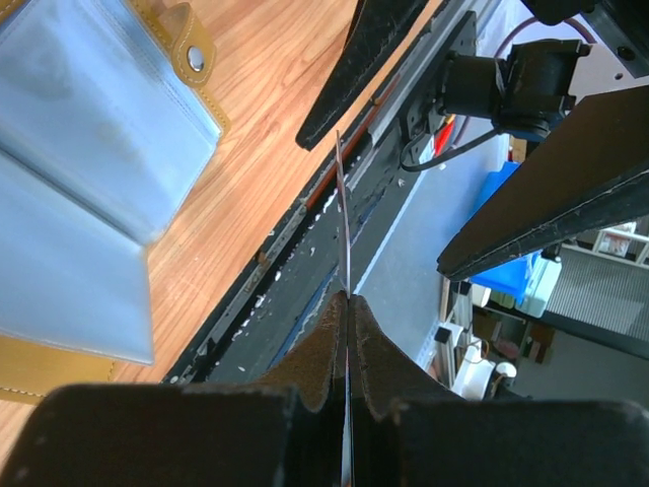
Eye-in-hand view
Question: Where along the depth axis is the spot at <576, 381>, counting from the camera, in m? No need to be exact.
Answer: 4.34

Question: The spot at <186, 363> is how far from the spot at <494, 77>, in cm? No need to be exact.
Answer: 38

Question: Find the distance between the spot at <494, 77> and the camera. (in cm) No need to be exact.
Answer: 43

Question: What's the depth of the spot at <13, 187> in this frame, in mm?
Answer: 155

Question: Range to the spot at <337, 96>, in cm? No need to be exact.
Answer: 11

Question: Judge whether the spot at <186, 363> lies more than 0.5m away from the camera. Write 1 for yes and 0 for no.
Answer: 0

